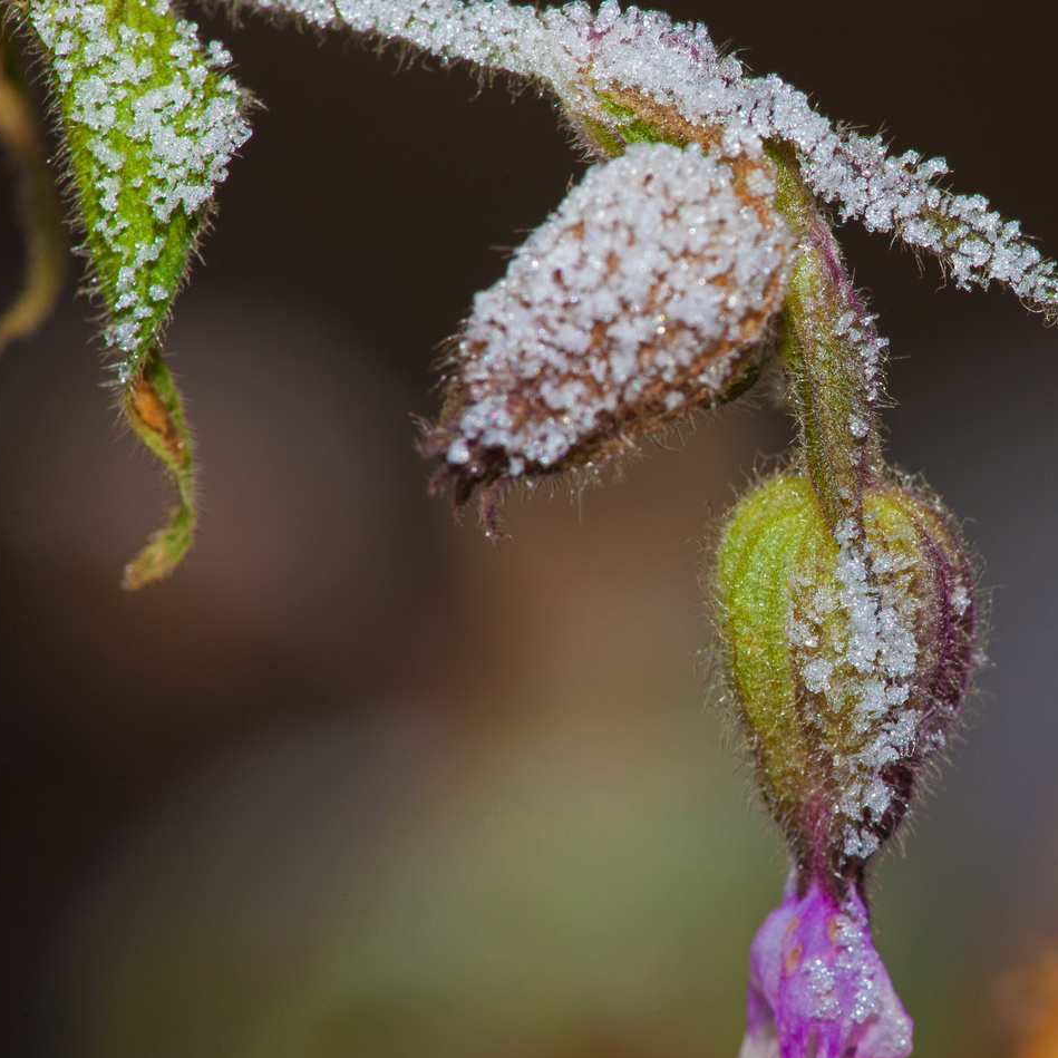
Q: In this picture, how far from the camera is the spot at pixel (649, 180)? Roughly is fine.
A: It's 0.05 meters away.
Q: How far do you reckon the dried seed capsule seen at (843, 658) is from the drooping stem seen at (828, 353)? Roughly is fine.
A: About 0.01 meters.
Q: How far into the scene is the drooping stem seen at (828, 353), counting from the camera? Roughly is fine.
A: Around 0.05 meters.
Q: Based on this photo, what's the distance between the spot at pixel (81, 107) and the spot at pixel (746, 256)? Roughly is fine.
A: Somewhere around 0.02 meters.
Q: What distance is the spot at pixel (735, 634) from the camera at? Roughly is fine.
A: Estimated at 0.05 meters.
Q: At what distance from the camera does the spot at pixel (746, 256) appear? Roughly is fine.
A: Around 0.05 meters.
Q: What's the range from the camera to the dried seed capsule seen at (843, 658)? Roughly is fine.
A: 0.05 meters from the camera.
